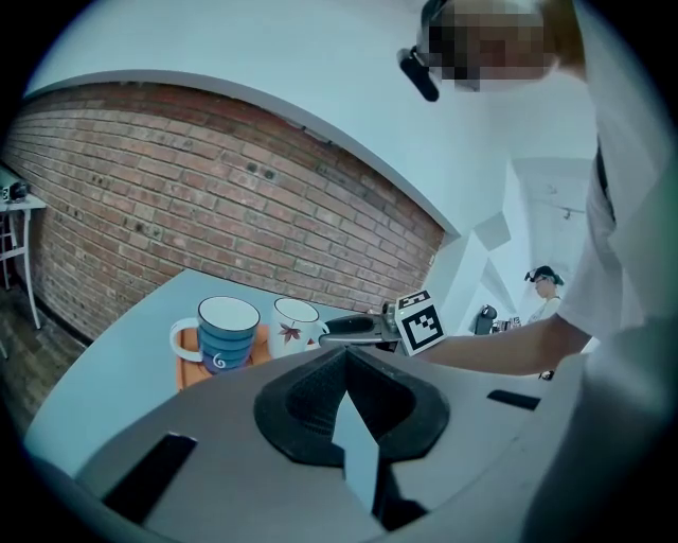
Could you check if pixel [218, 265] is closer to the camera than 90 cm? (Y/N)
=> Y
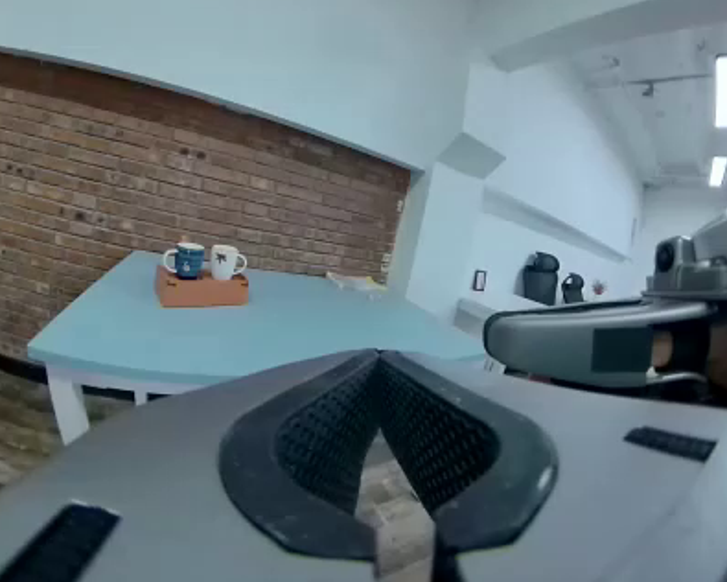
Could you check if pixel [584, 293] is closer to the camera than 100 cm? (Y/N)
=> N
